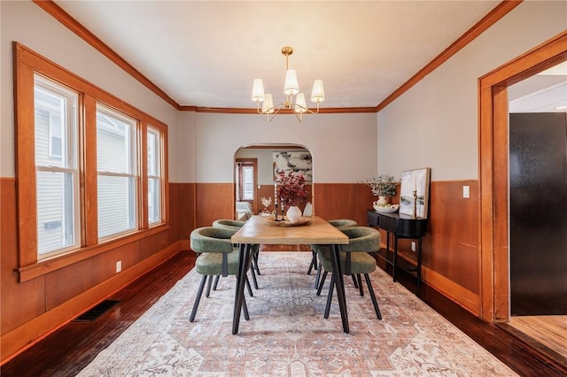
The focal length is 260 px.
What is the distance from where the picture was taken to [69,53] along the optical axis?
7.88 ft

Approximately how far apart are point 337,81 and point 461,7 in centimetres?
174

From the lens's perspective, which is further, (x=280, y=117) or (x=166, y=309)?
(x=280, y=117)

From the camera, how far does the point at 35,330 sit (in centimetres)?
204

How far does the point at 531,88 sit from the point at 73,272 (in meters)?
5.33

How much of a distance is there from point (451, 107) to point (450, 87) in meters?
0.23

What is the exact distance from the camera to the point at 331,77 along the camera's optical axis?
11.9 feet

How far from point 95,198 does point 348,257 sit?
259 cm

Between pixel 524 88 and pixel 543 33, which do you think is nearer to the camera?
pixel 543 33

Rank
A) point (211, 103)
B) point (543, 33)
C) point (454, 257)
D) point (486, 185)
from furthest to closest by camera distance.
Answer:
point (211, 103) → point (454, 257) → point (486, 185) → point (543, 33)

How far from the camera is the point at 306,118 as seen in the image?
202 inches

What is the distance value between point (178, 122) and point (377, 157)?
12.7 feet

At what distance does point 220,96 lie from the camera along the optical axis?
14.5 ft

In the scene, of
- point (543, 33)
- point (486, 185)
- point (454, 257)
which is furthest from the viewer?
point (454, 257)

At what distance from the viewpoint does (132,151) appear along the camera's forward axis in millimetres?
3580

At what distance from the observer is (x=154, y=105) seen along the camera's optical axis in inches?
159

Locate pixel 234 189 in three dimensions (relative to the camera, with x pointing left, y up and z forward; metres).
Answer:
(0.97, -0.03, 5.20)

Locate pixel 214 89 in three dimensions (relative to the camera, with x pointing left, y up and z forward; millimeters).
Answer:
(1063, 1529, 4090)

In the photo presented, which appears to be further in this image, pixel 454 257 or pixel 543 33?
pixel 454 257

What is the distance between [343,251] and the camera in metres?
2.37

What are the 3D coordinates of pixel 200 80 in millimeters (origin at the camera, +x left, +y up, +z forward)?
(1175, 1527, 3748)

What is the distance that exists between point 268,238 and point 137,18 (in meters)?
2.23

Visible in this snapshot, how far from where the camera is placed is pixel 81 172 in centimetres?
258
